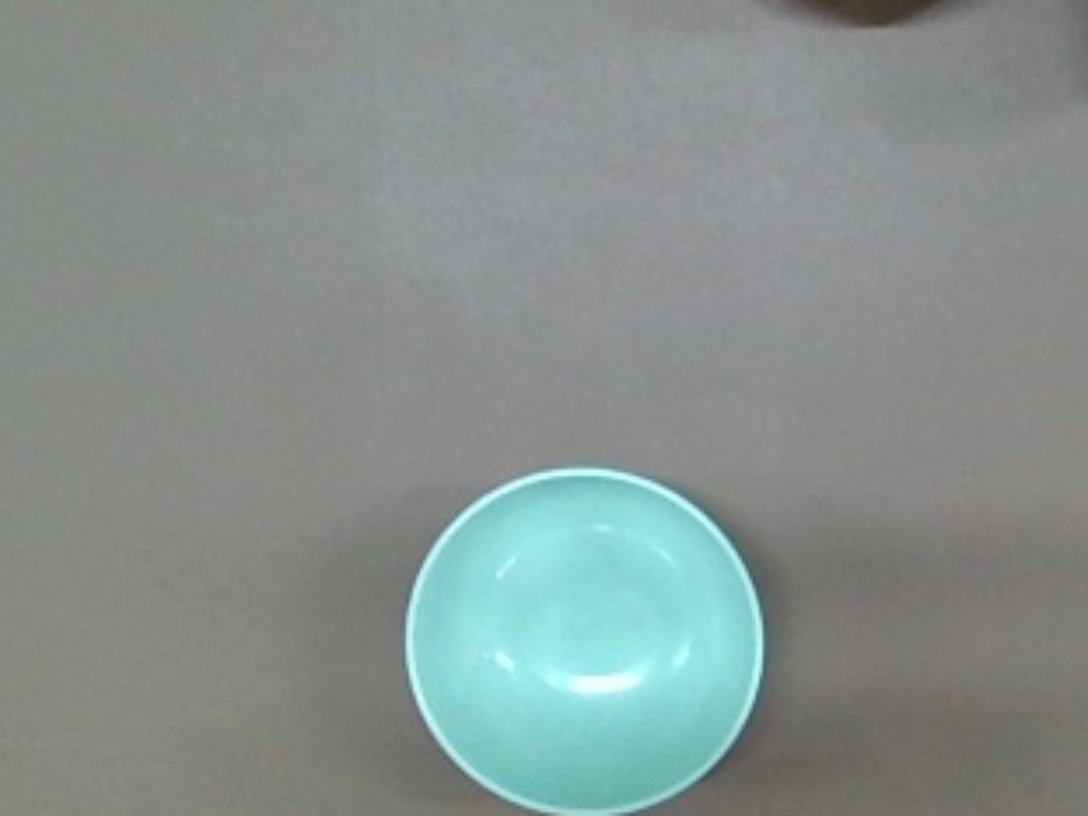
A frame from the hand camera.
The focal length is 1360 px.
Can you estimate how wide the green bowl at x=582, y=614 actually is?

Somewhere near 13.9 centimetres.

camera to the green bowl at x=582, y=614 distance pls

It's about 56.0 centimetres away.

